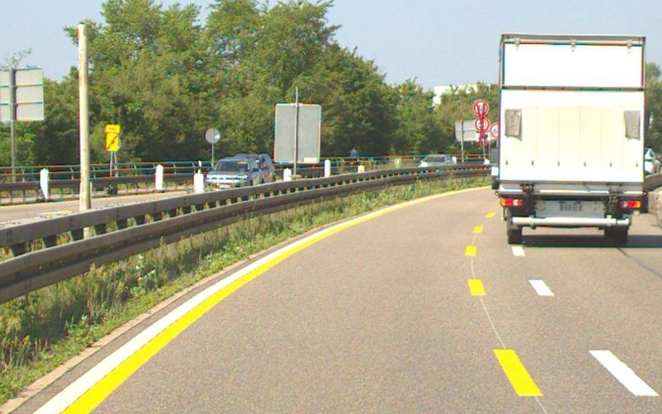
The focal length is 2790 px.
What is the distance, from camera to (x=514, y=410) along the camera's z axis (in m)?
16.9

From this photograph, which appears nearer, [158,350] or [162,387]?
[162,387]

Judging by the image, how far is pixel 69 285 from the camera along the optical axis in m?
23.1

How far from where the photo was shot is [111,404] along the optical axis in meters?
17.3

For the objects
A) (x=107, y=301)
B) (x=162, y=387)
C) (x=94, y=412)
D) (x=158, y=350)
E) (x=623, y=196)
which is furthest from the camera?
(x=623, y=196)

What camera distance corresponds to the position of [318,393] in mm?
18233

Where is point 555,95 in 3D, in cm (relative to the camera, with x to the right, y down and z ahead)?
(351, -173, 4361)

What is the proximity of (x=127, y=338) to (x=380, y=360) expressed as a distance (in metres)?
2.69

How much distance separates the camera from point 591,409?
56.5 feet

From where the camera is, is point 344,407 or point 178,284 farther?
point 178,284

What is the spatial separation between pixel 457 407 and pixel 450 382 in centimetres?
183

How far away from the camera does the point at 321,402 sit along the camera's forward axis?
17567mm

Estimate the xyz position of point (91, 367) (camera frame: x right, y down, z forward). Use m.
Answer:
(-1.73, 1.16, 20.17)

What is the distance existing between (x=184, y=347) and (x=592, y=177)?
21794 millimetres

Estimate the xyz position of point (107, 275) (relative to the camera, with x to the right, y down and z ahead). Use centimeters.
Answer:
(-204, 62, 2557)

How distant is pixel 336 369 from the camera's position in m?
20.3

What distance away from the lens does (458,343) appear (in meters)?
23.2

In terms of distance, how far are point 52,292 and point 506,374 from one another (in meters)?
4.12

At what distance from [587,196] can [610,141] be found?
928 millimetres

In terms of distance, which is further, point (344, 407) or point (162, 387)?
point (162, 387)

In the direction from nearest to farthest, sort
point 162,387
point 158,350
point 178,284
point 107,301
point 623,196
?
point 162,387, point 158,350, point 107,301, point 178,284, point 623,196

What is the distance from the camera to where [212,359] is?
21231 mm

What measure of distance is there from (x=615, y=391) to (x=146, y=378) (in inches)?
132
